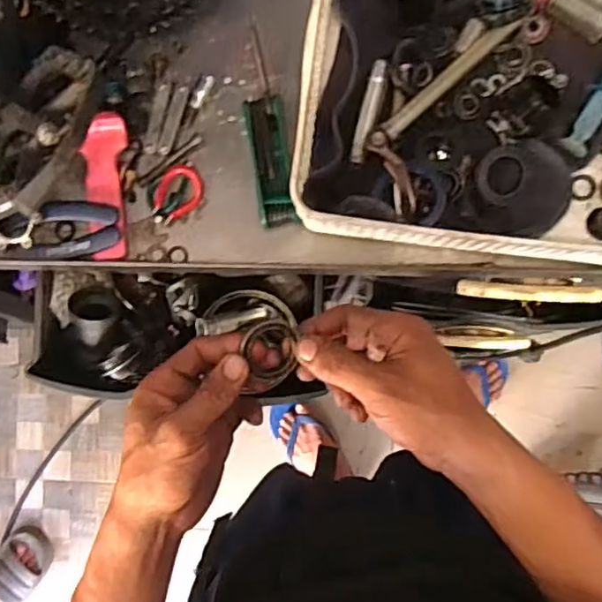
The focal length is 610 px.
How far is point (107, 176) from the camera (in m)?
0.522
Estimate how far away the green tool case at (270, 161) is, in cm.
51.4
